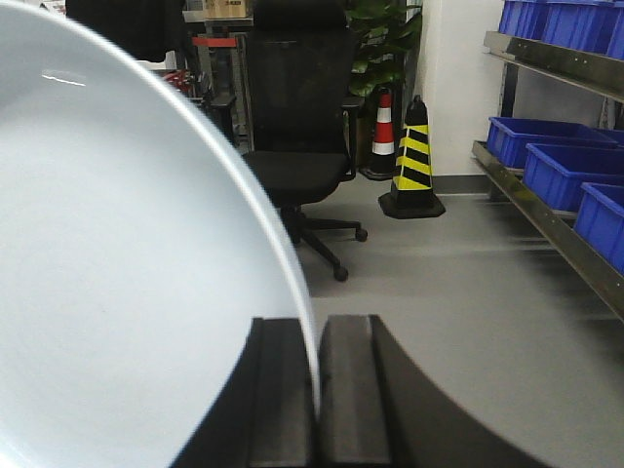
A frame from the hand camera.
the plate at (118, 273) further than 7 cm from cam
yes
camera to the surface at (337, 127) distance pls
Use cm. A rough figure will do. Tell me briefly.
213 cm from the camera.
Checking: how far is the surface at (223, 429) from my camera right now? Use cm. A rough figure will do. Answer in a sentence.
I'd say 7 cm.
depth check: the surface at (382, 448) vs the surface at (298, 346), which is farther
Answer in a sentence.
The surface at (298, 346) is farther.
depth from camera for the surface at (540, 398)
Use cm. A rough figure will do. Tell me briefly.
143 cm or so.
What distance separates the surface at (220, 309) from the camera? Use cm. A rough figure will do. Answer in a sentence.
I'd say 14 cm.
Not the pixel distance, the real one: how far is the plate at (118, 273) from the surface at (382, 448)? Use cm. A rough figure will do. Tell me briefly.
Somewhere around 10 cm.
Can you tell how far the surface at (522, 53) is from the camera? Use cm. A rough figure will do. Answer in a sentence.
The depth is 196 cm.
